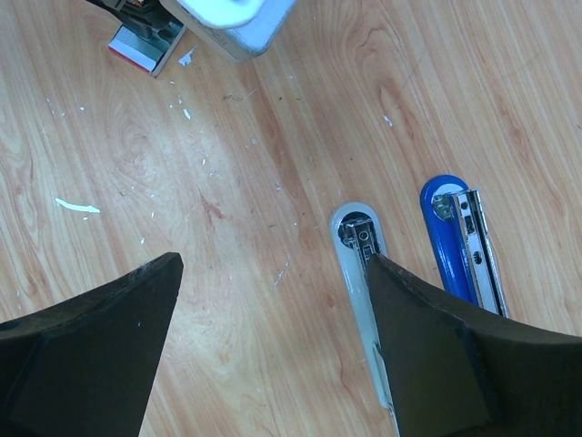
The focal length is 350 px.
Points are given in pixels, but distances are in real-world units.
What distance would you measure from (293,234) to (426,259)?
0.337 feet

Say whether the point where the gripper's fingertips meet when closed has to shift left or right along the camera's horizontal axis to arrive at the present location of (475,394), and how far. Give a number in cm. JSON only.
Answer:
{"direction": "right", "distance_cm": 4.2}

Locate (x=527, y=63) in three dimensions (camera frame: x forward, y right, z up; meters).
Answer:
(0.273, 0.186, 0.119)

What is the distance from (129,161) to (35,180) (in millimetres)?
72

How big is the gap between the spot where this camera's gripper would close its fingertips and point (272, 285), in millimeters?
121

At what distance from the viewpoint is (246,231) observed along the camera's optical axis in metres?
0.27

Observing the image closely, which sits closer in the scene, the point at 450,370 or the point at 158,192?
the point at 450,370

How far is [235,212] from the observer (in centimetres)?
26.5

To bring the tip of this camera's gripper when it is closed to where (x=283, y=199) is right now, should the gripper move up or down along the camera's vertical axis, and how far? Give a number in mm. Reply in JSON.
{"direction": "up", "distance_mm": 32}

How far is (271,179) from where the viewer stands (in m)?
0.27

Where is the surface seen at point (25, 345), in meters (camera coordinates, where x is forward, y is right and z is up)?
(0.063, -0.047, -0.023)

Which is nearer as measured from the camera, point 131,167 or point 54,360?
point 54,360

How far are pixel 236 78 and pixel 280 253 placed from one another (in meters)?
0.14

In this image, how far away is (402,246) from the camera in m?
0.27

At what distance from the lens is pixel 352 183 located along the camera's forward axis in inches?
10.55

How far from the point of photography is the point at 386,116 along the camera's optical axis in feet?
0.88

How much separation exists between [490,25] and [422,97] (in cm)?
7.9

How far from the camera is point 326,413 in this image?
265 millimetres

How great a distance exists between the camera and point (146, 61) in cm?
25.6

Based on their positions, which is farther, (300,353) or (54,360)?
(300,353)

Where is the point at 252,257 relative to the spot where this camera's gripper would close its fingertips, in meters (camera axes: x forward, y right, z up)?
(0.116, -0.021, -0.011)

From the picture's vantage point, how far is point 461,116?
0.27 metres

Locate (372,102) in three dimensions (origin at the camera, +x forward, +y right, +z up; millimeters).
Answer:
(269, 64, 87)

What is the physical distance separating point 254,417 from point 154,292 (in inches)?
7.49

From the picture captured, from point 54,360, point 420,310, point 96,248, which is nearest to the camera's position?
point 54,360

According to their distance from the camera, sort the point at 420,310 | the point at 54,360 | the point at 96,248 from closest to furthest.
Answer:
the point at 54,360 < the point at 420,310 < the point at 96,248
